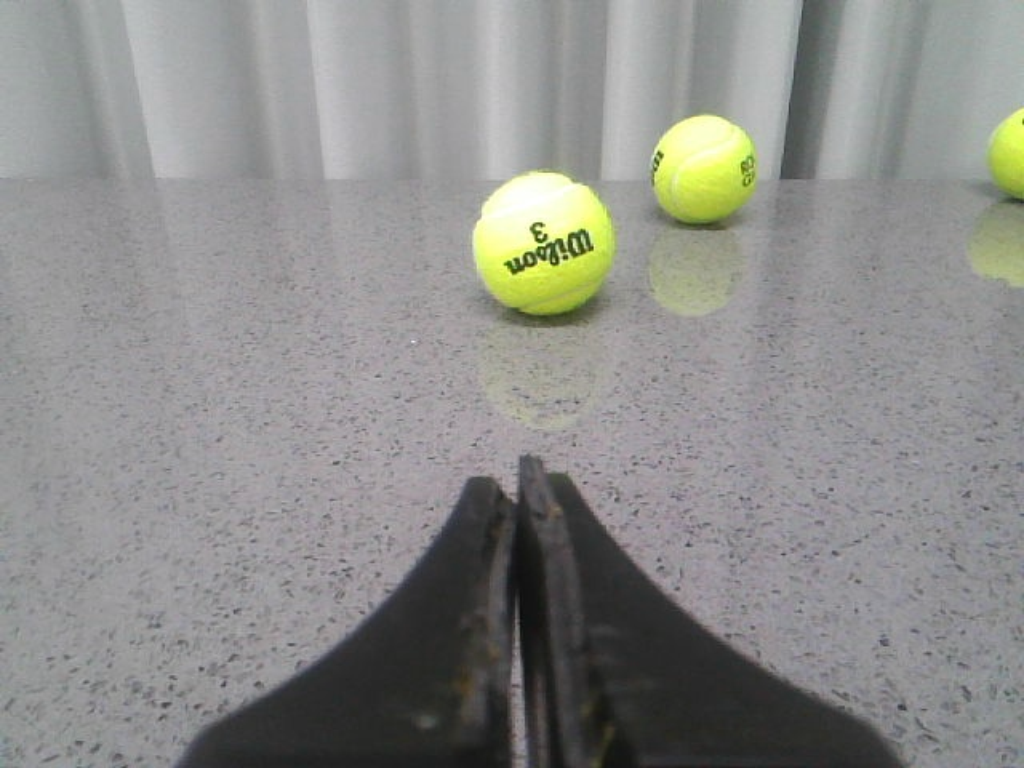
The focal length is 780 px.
Quick check: width of the ball at (541,232)?
A: 12.8 cm
B: 25.8 cm
C: 6.4 cm
C: 6.4 cm

please estimate depth for the ball at (541,232)
A: 17.5 cm
B: 34.9 cm
B: 34.9 cm

